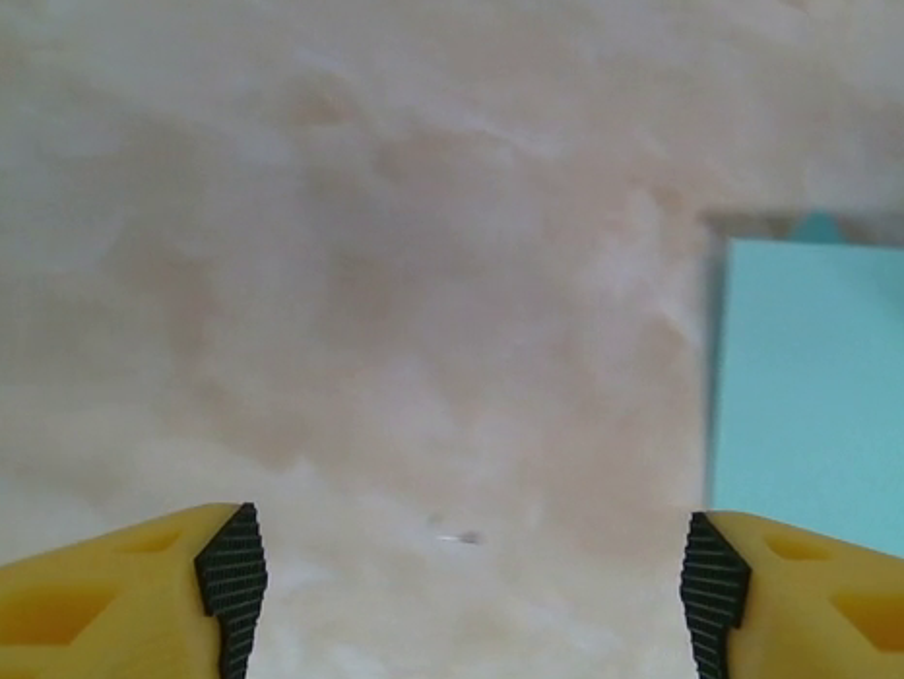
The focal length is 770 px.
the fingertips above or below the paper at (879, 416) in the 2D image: Below.
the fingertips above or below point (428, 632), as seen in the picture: Above.
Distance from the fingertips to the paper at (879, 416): 0.18m.
